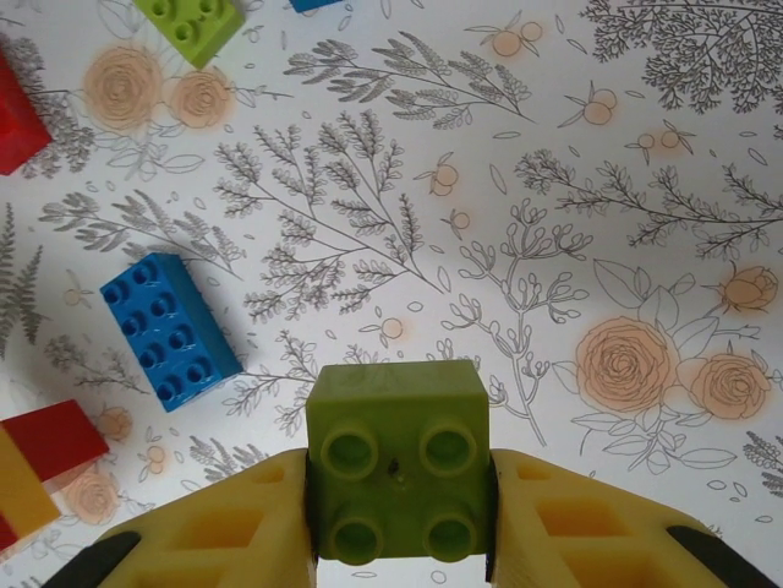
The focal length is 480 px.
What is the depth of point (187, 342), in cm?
20.0
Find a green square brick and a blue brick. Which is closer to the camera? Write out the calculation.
Green square brick: at (398, 431), depth ~ 8.3 cm
Blue brick: at (180, 348), depth ~ 19.9 cm
Depths: 8.3 < 19.9
Closer to the camera: green square brick
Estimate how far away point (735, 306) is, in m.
0.188
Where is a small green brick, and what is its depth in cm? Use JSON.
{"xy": [197, 25], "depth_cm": 21.0}
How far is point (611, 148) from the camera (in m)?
0.194
